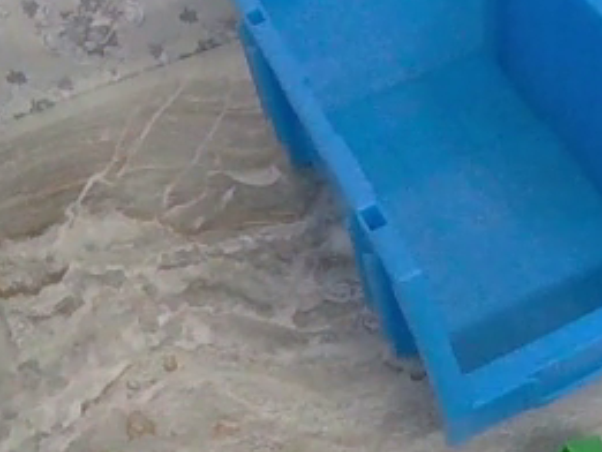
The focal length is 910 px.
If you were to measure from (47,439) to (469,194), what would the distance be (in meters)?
0.249

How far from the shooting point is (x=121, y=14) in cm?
57.8

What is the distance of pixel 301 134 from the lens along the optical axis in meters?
0.487

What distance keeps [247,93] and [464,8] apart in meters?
0.145

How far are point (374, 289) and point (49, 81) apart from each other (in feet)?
1.048

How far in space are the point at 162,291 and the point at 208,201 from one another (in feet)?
0.201

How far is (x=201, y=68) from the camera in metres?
0.588

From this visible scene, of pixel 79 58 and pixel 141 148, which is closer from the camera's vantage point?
pixel 141 148

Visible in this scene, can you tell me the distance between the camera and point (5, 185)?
1.832 ft

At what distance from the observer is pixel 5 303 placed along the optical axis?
0.507 m

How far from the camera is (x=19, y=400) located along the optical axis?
18.50 inches

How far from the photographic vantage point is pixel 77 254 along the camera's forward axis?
51.7 centimetres

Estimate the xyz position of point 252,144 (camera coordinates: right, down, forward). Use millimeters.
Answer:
(-28, -49, 542)

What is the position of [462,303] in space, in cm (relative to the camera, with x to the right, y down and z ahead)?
(8.1, 3.9, 45.2)

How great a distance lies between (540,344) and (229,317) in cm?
17.0

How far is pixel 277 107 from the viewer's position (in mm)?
473

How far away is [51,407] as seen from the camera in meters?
0.465

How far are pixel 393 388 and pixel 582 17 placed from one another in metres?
0.198

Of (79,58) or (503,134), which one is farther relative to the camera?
(79,58)

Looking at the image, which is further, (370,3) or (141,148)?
(141,148)

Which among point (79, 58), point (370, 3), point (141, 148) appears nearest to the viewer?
point (370, 3)

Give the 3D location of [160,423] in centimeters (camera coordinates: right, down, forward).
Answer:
(-6.8, 9.5, 44.8)

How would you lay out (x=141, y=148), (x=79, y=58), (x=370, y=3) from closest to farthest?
1. (x=370, y=3)
2. (x=141, y=148)
3. (x=79, y=58)
